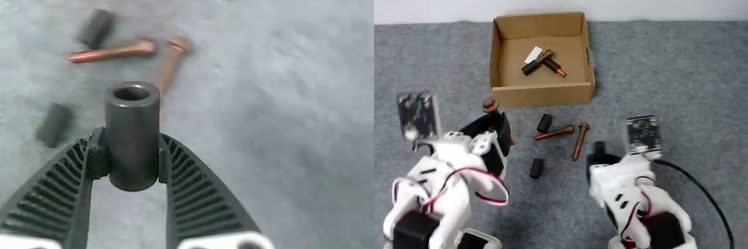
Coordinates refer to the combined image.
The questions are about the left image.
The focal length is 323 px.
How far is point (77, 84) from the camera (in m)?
0.28
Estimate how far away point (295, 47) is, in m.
0.26
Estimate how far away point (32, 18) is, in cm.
31.5
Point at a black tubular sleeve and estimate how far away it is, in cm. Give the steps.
Pixel: (132, 129)
Opposite edges: (132, 82), (132, 191)
Apparent size = 191 - 82 = 109 px
Real size ~ 4.2 cm
Distance from the camera = focal length * real size / apparent size = 323 * 4.2 / 109 = 12.4 cm
